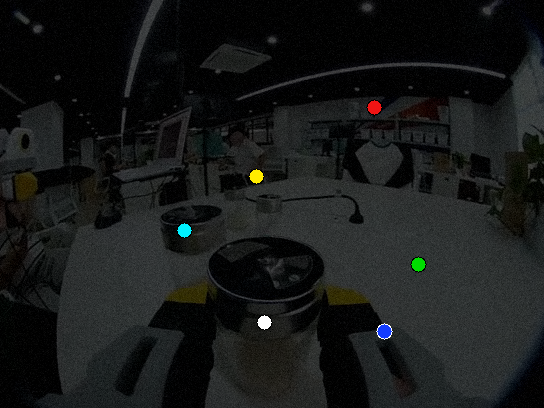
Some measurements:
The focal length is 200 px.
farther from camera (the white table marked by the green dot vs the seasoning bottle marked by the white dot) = The white table.
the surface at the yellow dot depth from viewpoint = 2543 mm.
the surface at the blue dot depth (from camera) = 51 mm.
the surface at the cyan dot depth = 127 mm.
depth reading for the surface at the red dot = 4247 mm.
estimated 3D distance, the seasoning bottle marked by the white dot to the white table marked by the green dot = 305 mm.
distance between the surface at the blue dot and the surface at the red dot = 5642 mm.
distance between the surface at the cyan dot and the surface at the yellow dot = 2451 mm.
